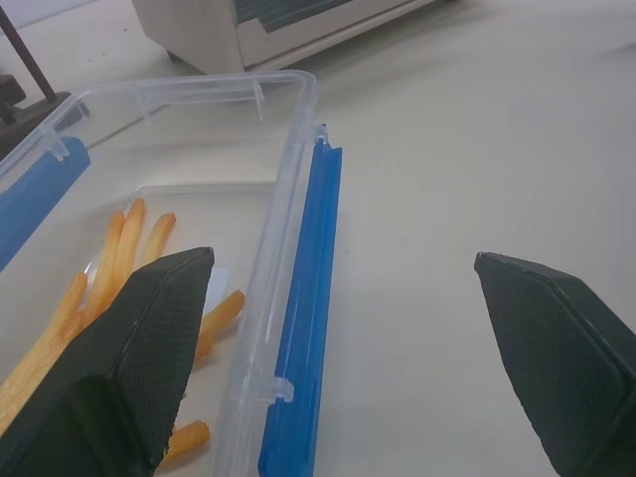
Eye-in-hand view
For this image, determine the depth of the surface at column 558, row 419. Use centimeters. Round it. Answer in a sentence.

The depth of the surface at column 558, row 419 is 7 cm.

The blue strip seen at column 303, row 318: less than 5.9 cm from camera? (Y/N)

N

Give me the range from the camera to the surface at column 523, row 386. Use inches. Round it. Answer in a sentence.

In this image, the depth of the surface at column 523, row 386 is roughly 3 in.

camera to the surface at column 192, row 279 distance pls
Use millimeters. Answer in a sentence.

The depth of the surface at column 192, row 279 is 86 mm.

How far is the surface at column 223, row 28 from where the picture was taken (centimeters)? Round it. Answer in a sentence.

The depth of the surface at column 223, row 28 is 26 cm.

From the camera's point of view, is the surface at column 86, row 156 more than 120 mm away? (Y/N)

Y

